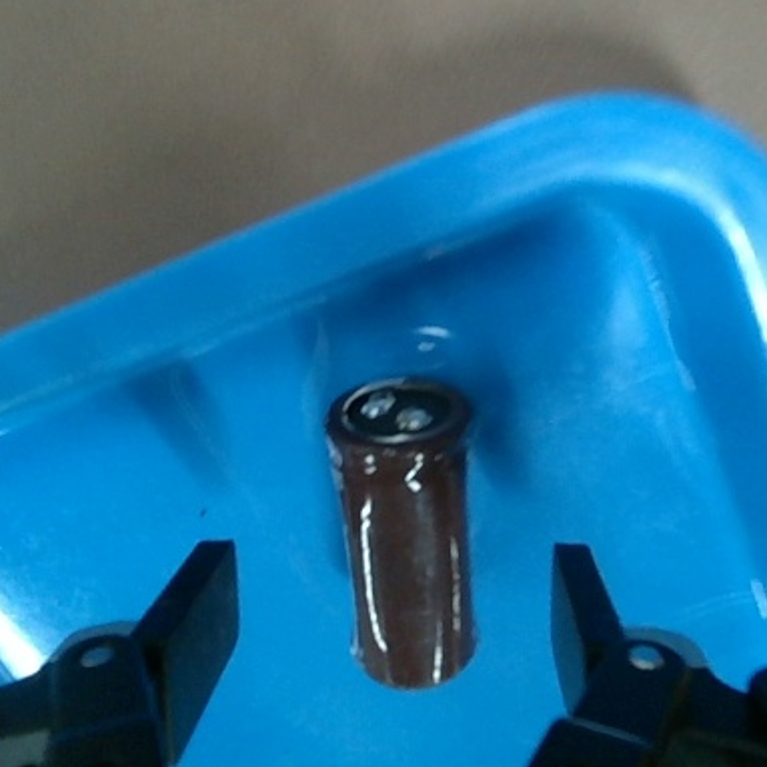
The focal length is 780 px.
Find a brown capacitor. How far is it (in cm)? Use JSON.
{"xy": [405, 553], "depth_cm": 15.4}
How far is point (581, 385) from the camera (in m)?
0.169
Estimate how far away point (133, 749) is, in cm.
8.6
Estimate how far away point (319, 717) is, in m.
0.209
